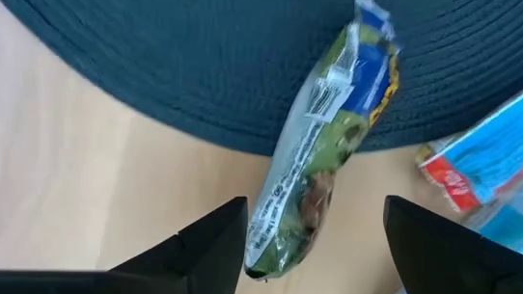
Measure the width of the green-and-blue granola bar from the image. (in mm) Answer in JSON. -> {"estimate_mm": 30}
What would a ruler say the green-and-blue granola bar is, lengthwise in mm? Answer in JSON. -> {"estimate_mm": 124}
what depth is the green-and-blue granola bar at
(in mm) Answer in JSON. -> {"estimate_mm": 123}
